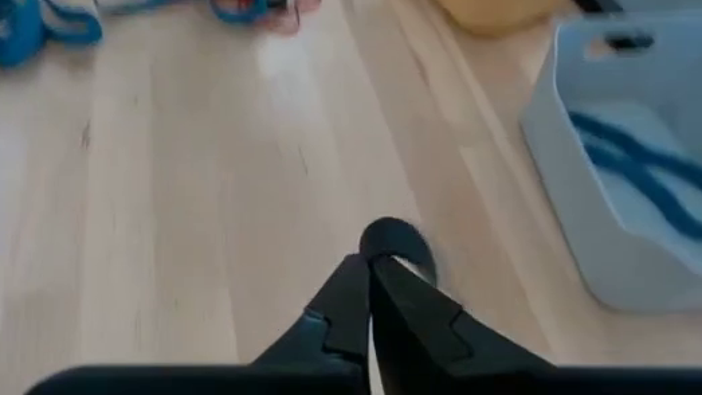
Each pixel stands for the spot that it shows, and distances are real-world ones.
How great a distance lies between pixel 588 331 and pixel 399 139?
18.7cm

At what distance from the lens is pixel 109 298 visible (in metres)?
0.266

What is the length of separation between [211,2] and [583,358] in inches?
17.04

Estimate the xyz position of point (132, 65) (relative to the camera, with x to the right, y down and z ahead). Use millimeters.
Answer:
(-196, -118, 378)

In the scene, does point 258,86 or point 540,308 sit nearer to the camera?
point 540,308

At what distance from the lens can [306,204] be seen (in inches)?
12.44

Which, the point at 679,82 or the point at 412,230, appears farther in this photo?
the point at 679,82

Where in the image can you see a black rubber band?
(396,243)

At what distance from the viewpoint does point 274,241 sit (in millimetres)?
299

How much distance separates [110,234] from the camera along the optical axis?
29.0cm

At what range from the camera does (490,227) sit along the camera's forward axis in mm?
319

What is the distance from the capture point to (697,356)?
28.3cm

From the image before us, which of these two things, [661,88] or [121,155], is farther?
[661,88]

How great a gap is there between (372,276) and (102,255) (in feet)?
0.839

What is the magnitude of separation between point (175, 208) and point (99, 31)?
0.213 metres

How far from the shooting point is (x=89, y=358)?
0.246m

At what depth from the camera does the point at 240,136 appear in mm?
345

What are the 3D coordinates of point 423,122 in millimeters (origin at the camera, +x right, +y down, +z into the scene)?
(59, -61, 367)
